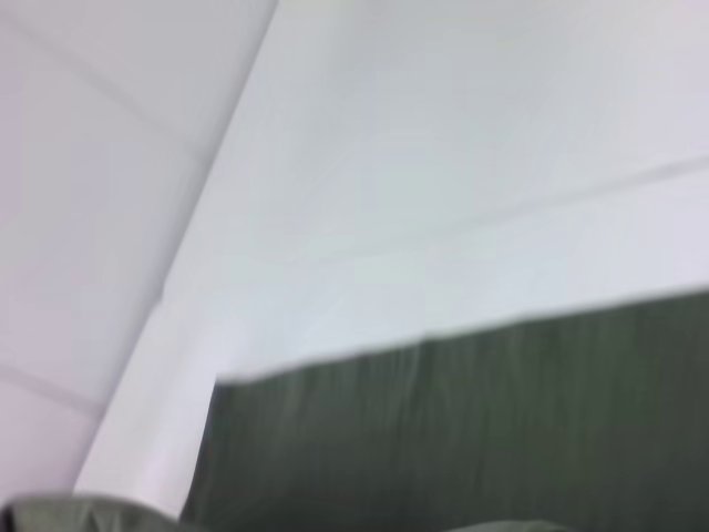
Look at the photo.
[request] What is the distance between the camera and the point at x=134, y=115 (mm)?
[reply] 949 mm
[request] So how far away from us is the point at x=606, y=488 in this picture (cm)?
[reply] 33.2 cm
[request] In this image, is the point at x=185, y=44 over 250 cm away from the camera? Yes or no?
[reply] no
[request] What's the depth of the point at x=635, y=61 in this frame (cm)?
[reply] 45.1 cm
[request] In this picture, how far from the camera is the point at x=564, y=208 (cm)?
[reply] 43.8 cm
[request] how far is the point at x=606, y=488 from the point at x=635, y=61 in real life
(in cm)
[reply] 28.0 cm
